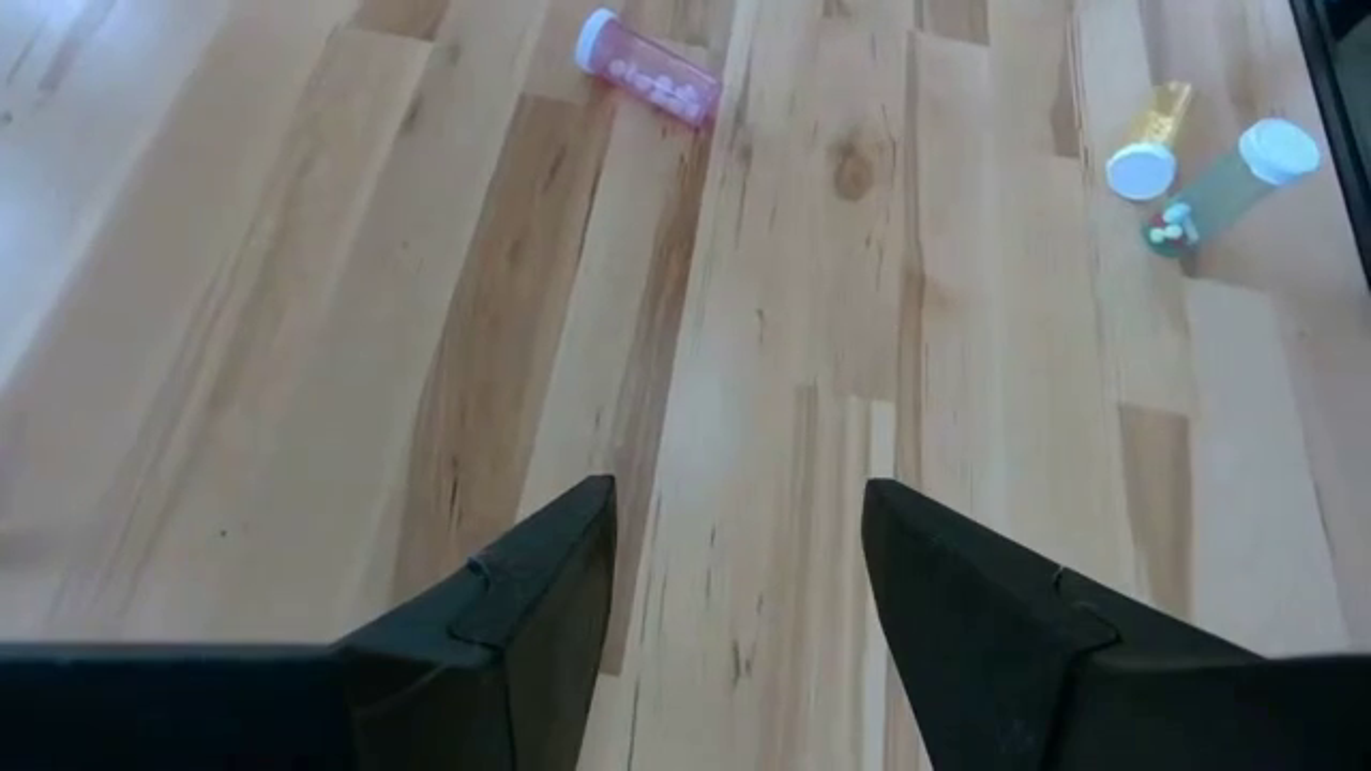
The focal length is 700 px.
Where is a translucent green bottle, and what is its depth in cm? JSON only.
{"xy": [1273, 159], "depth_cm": 26.5}
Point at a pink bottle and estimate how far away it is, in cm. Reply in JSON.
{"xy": [622, 56], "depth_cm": 30.5}
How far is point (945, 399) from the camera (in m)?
0.28
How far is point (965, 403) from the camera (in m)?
0.28
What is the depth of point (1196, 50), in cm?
37.4
